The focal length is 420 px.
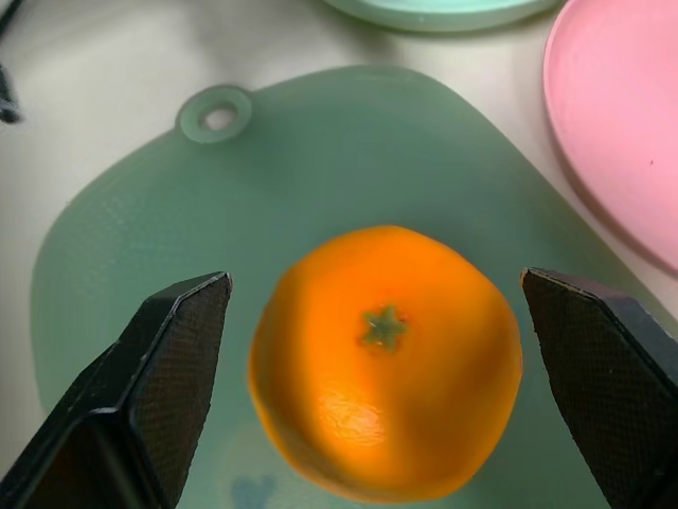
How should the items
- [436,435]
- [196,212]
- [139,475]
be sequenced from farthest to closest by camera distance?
[196,212] → [436,435] → [139,475]

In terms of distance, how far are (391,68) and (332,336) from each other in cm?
16.3

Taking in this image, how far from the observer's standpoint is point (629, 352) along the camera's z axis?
0.064 metres

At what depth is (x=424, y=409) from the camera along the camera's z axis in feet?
0.283

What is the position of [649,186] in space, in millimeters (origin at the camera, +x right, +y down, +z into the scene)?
(130, -27, 169)

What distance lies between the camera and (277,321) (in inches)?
4.06

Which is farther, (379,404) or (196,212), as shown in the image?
(196,212)

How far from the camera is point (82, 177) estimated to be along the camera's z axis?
205mm

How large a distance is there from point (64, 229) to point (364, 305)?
167 mm

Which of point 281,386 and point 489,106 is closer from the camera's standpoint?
point 281,386

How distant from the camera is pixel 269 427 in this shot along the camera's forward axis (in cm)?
10.5

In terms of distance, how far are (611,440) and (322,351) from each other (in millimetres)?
55

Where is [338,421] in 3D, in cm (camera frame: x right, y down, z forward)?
(0.1, 3.5, 8.7)

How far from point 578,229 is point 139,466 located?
0.559 ft

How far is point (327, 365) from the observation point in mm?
91

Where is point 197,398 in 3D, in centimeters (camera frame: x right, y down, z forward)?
(-2.5, 2.7, 7.7)

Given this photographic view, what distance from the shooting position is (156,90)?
0.222 m

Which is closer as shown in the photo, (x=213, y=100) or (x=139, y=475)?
(x=139, y=475)

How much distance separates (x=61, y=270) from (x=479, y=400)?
0.596ft

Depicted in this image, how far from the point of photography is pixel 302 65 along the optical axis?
216 mm

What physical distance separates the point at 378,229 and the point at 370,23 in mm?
158

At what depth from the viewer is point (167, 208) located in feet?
0.626

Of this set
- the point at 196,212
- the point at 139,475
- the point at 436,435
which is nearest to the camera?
the point at 139,475
